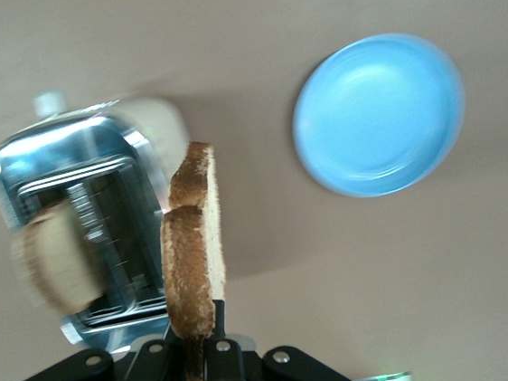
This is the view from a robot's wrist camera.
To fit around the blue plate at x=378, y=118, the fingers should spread 222 mm.
